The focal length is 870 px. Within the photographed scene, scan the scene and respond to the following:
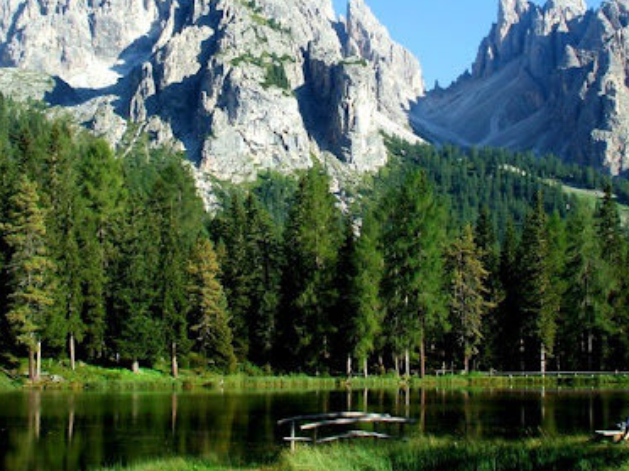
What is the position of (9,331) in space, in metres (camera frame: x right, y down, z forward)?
(-25.52, 8.06, 72.64)

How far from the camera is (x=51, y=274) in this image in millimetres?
74334

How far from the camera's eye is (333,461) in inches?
1005

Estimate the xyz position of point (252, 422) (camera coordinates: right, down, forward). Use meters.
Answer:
(-3.15, 9.56, 44.30)

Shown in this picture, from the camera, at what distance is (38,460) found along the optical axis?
3075cm

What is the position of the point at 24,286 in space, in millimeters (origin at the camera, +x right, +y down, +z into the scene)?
(-23851, 4171, 71408)

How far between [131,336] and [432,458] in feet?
181

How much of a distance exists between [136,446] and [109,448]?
1087 mm

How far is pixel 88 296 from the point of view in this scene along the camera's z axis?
77.4 m

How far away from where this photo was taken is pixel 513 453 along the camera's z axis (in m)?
25.1

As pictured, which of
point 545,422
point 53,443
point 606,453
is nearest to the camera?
point 606,453

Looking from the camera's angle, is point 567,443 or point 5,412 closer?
point 567,443

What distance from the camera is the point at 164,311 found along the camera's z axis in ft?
262

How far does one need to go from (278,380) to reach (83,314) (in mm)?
18397

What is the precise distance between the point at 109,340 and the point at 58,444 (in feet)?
150

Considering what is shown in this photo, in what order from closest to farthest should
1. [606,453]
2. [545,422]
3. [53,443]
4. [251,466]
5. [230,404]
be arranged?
1. [606,453]
2. [251,466]
3. [53,443]
4. [545,422]
5. [230,404]

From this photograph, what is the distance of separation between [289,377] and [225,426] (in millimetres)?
37529

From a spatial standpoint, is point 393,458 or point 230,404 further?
point 230,404

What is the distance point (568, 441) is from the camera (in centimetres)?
2897

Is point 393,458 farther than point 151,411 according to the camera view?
No

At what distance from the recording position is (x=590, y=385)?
79228 mm

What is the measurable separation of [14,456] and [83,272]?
4684 centimetres

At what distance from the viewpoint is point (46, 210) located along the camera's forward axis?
77.1 meters
